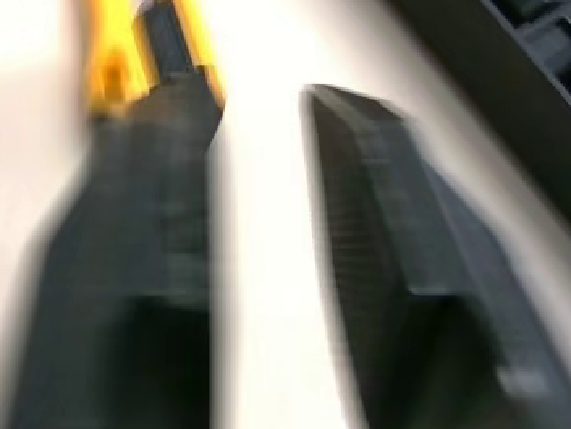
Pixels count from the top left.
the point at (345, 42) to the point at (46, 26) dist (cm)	9.0
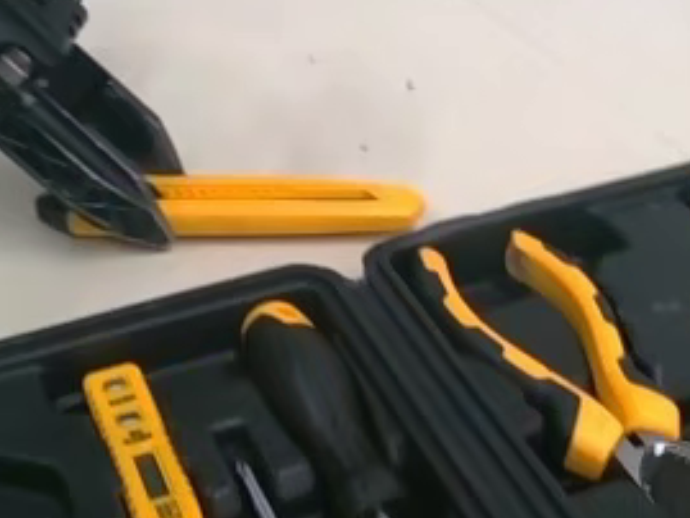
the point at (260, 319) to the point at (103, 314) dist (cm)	4.7
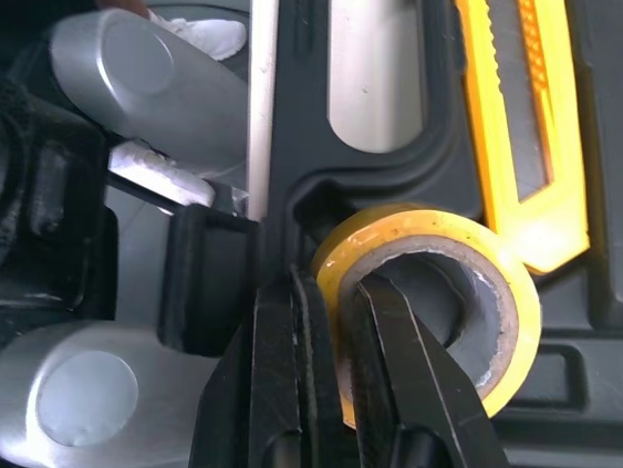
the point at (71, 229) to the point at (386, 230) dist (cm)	21.7
